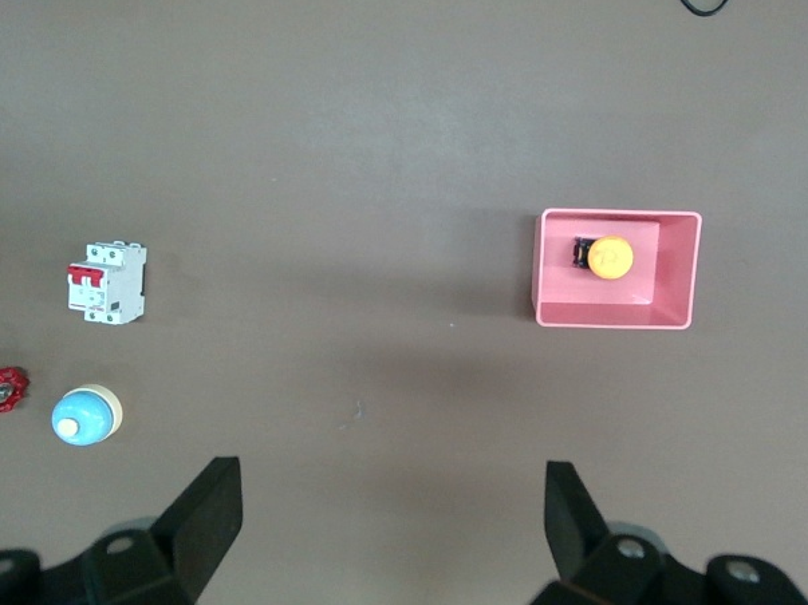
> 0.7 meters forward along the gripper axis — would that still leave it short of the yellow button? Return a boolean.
false
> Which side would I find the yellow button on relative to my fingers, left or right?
right
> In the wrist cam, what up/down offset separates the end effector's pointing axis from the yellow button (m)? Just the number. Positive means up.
0.051
